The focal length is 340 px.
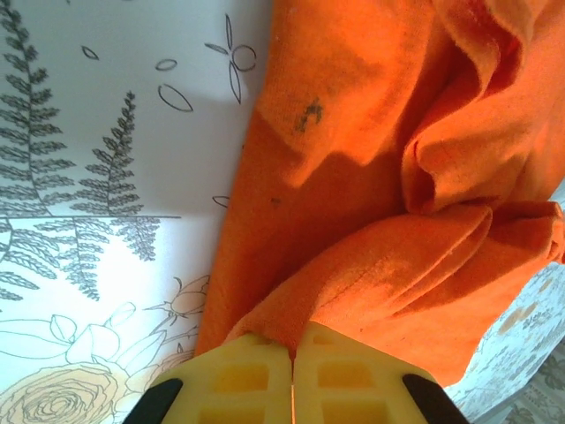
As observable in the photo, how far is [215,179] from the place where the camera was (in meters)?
0.104

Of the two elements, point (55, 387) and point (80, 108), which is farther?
point (55, 387)

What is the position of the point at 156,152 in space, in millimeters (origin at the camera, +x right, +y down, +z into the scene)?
(-34, -16, 91)

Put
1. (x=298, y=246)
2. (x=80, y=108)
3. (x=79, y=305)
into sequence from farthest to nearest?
(x=298, y=246) → (x=79, y=305) → (x=80, y=108)

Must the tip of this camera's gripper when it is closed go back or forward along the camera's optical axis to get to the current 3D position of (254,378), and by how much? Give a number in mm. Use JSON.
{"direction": "back", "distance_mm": 22}

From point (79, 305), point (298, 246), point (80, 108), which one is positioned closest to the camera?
point (80, 108)

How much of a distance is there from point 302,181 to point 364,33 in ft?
0.150

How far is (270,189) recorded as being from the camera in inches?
4.20

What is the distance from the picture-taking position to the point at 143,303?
112mm

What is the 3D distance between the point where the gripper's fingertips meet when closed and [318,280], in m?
0.020

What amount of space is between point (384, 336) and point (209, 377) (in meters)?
0.144

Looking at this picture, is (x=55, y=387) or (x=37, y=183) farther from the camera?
(x=55, y=387)

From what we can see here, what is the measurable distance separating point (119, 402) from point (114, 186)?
0.293 feet

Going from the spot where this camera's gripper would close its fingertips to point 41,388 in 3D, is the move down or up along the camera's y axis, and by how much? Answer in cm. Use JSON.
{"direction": "down", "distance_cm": 2.1}

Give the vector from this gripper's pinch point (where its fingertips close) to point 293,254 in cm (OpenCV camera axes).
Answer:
(0.1, -1.9, 3.0)

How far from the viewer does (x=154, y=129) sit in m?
0.087

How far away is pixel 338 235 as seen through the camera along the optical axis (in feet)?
0.435

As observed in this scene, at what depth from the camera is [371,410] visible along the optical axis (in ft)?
0.190

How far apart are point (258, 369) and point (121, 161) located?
0.198 feet

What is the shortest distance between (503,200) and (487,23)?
0.328 feet

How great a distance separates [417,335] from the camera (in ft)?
0.683

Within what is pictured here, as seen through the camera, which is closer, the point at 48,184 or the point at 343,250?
the point at 48,184

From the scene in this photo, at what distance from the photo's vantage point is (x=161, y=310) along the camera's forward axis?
117 millimetres

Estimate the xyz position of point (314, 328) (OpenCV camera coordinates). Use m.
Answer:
(0.007, 0.028, 0.085)

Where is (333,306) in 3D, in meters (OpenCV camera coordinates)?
(0.016, 0.032, 0.117)

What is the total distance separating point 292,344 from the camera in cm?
7.7
